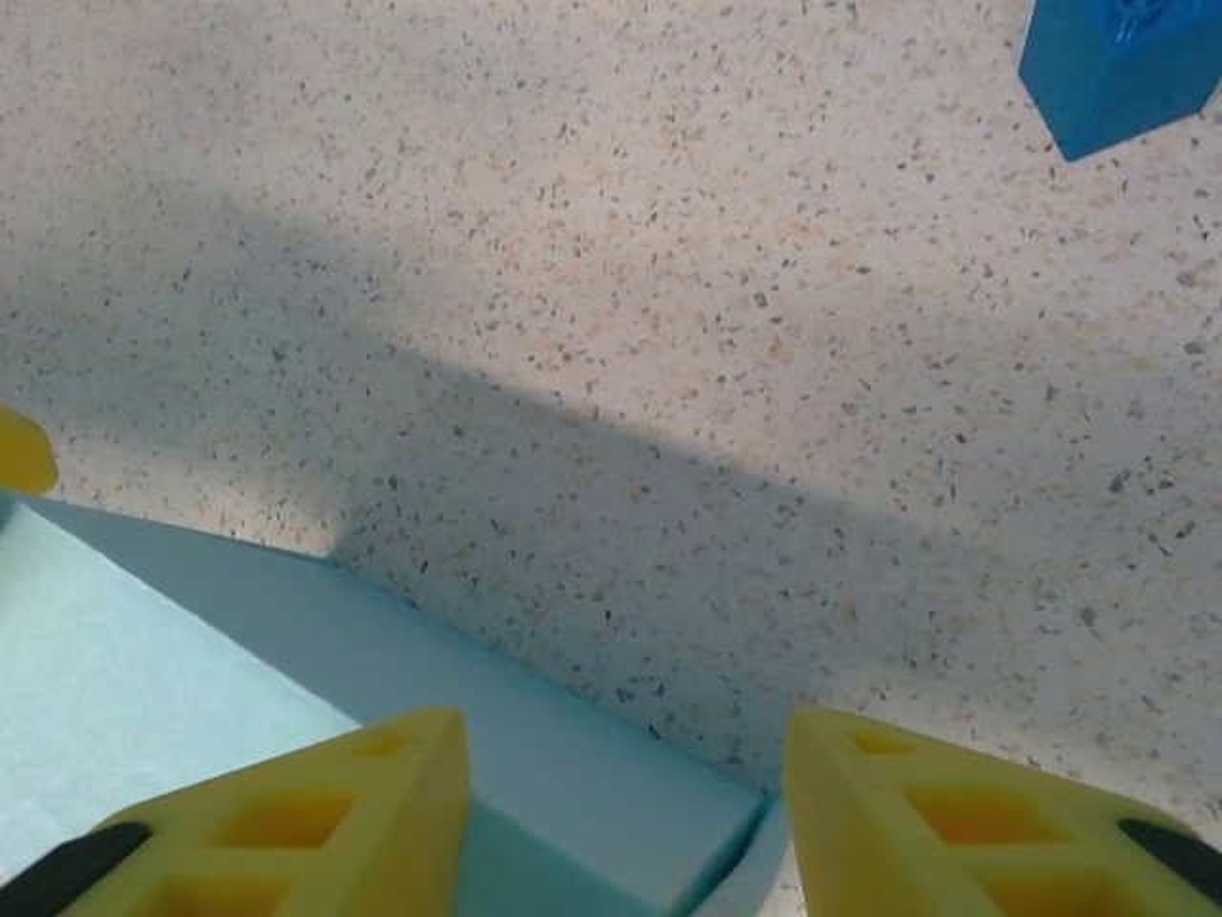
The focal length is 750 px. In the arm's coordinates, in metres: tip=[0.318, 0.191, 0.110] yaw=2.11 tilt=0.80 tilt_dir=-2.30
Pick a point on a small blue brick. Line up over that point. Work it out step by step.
Small blue brick: at (1114, 71)
Spot straight below the gripper: (746, 717)
Error right in the picture: about 0.094 m
Error up in the picture: about 0.135 m
Picture right, in the arm's axes = (cos(yaw), sin(yaw)) = (cos(2.11), sin(2.11)) = (-0.513, 0.858)
Picture up, in the arm's axes = (-sin(yaw), cos(yaw)) = (-0.858, -0.513)
Move = error right * picture right + error up * picture up = 0.094 * (-0.513, 0.858) + 0.135 * (-0.858, -0.513) = (-0.164, 0.011) m
Target = tip + move = (0.318, 0.191) + (-0.164, 0.011) = (0.154, 0.202) m
Distance to move = sqrt((-0.164)^2 + 0.011^2) = 0.164 m
Lined up already (within 0.02 m)? 0.164 >= 0.02, so no
